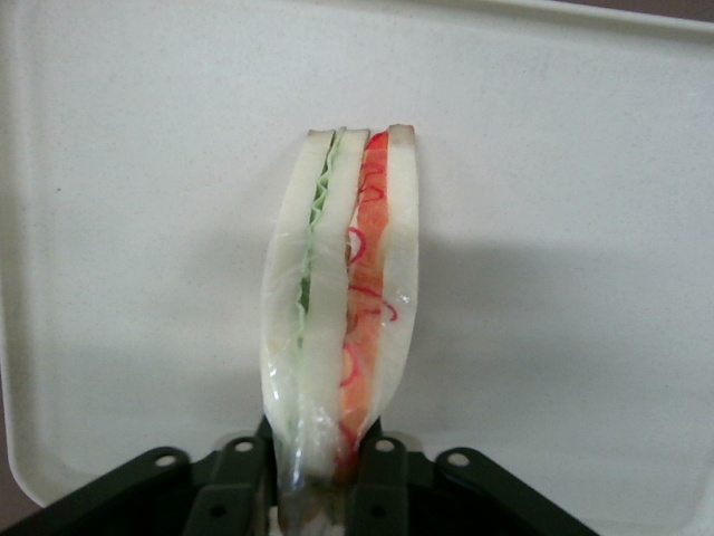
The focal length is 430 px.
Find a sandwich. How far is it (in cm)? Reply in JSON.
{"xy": [340, 302], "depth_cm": 13.3}
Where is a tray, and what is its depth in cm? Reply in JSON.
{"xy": [579, 223], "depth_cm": 20.2}
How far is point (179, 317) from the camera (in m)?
0.210
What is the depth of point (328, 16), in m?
0.179
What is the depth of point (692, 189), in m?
0.199
